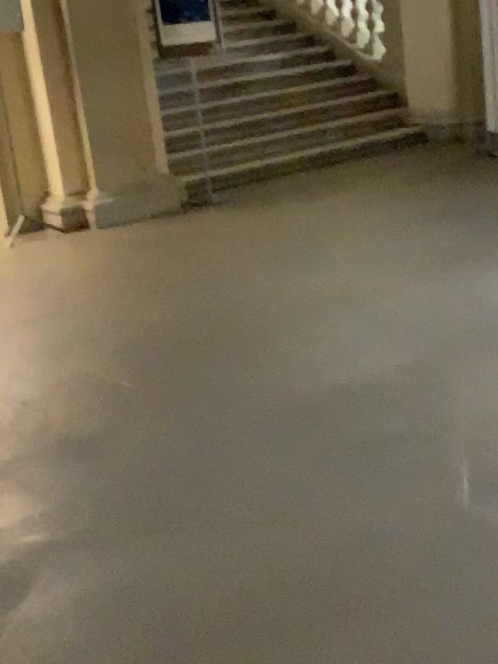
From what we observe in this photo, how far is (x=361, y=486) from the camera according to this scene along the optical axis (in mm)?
3658

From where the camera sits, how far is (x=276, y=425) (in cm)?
426

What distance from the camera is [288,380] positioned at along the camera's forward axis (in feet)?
15.4

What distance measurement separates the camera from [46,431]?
4532 mm

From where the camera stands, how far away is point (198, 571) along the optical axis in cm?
326

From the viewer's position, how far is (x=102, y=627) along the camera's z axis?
9.98ft
